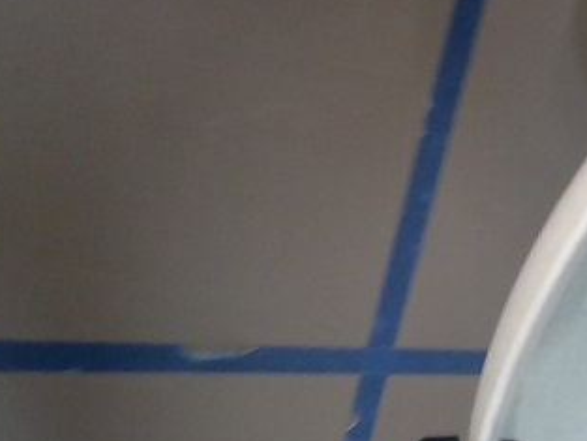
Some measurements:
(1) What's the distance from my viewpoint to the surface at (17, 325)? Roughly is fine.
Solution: The surface at (17, 325) sits about 10 inches away.
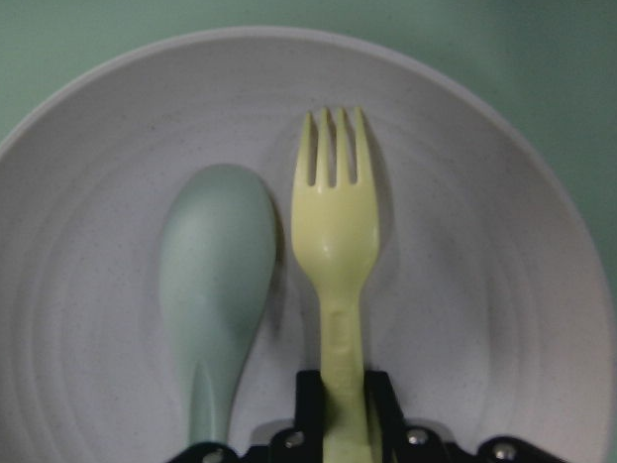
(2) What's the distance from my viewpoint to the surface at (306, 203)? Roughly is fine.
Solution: The surface at (306, 203) sits about 6 inches away.
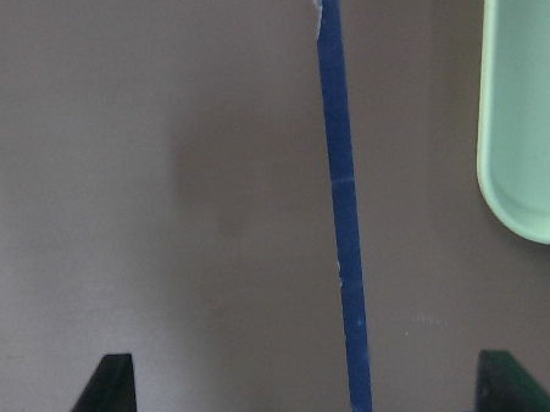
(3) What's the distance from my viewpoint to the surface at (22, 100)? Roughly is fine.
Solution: The surface at (22, 100) sits about 9 inches away.
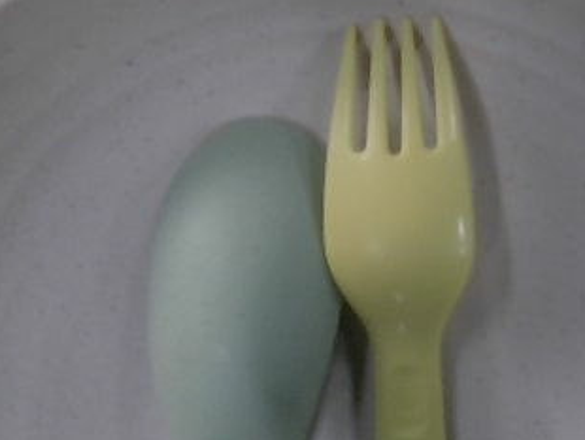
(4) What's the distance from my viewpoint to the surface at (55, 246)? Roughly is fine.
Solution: The surface at (55, 246) sits about 7 inches away.
